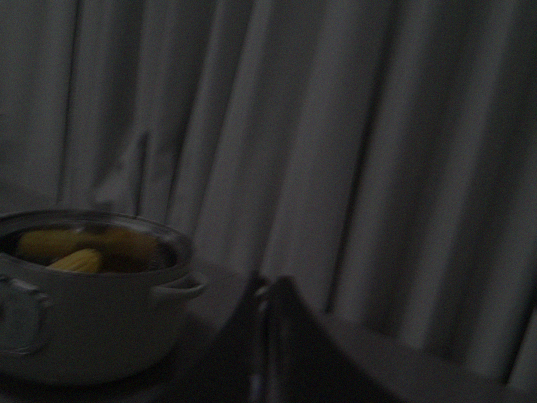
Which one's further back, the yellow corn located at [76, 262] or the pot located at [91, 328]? the yellow corn
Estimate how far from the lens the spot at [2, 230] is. approximately 19.4 inches
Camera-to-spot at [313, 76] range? approximately 30.4 inches
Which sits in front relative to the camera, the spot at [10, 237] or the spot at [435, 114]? the spot at [10, 237]
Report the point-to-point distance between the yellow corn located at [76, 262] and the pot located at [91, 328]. approximately 5.6 inches
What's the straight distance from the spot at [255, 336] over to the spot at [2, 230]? approximately 20.3 inches
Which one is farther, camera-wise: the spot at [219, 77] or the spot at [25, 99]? the spot at [25, 99]
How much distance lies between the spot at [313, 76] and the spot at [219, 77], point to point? approximately 8.1 inches
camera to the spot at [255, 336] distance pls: approximately 3.3 inches
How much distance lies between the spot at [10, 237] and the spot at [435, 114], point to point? approximately 25.7 inches
